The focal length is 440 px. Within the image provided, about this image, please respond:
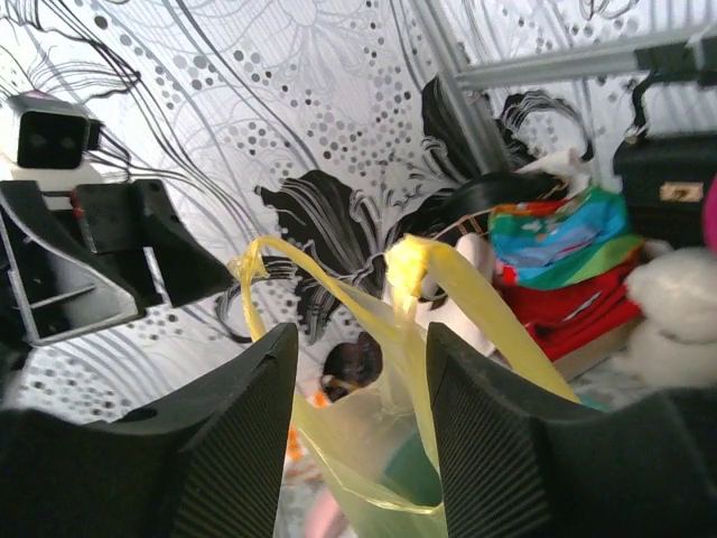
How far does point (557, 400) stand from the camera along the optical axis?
0.257 ft

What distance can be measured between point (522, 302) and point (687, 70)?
0.358 m

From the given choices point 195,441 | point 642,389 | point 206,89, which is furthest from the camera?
point 206,89

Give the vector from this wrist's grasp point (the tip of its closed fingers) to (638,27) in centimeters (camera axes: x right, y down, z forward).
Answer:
(30.4, -28.9, 32.0)

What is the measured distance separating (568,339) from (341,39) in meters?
0.584

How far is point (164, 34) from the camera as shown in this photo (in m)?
0.622

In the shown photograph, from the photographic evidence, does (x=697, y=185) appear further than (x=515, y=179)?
No

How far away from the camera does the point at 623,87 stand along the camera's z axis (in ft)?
1.755

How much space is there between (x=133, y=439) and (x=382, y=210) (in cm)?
81.8

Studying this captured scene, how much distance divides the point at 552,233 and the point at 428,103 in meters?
0.334

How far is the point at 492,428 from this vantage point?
0.238 ft

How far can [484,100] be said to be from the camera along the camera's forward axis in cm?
78.7

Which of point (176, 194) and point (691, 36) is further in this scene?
point (176, 194)

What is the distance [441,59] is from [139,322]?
2.311 ft

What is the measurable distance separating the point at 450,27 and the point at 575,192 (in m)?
0.346

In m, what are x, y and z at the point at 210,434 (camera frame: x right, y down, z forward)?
(-0.023, 0.024, 0.066)

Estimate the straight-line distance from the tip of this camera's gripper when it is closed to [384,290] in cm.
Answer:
75.9

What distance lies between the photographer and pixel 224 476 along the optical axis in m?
0.073

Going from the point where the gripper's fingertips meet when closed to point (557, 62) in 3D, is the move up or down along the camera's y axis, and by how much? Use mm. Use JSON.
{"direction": "up", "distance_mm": 296}

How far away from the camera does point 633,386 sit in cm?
62.4

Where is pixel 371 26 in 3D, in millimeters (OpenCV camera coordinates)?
(19, -417, 723)

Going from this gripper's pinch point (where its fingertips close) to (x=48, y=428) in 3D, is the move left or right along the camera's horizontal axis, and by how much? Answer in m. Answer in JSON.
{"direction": "left", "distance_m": 0.027}

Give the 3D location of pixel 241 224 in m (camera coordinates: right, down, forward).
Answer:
(-0.206, -0.088, 0.757)

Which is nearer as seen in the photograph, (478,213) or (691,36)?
(691,36)

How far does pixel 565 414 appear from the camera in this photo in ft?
0.228

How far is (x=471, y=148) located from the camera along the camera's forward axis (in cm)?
87.1

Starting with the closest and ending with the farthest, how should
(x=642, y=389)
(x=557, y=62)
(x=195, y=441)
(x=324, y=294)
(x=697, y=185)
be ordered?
(x=195, y=441)
(x=697, y=185)
(x=557, y=62)
(x=642, y=389)
(x=324, y=294)
